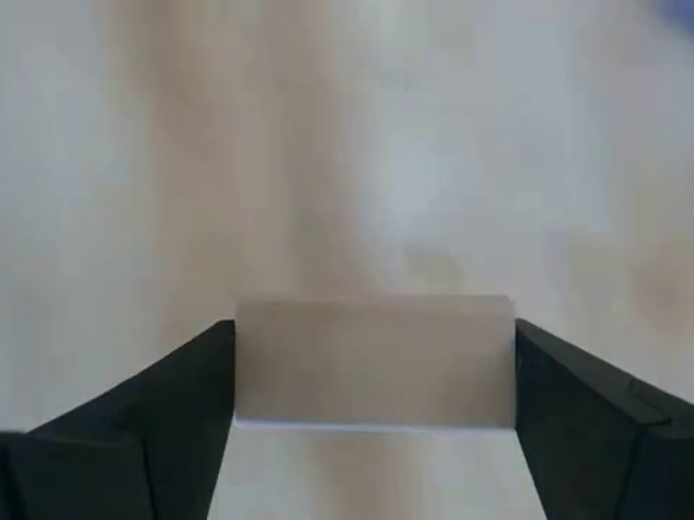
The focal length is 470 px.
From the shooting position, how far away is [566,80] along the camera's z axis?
0.189 meters

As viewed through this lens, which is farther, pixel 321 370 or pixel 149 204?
pixel 149 204

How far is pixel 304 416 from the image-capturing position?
0.325 feet

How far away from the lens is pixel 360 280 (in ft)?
0.587

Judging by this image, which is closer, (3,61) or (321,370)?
(321,370)

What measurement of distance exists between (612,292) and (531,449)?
0.406ft

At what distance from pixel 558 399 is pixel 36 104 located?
191mm

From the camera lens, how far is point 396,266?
181 millimetres

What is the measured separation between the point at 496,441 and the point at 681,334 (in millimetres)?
85

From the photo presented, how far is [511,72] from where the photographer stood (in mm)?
187

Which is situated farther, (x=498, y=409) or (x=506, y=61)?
(x=506, y=61)

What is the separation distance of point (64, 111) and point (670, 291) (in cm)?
24.2

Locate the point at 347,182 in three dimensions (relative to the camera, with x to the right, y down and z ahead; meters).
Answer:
(0.000, -0.029, 0.179)

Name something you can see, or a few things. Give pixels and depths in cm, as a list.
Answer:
- tan wooden block (375, 363): 9.9 cm

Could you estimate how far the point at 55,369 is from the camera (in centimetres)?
16.6

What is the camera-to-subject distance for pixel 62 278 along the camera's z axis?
6.58 inches

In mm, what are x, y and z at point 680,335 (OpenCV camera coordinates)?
(130, 30, 192)

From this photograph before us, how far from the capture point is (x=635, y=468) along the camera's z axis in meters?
0.065
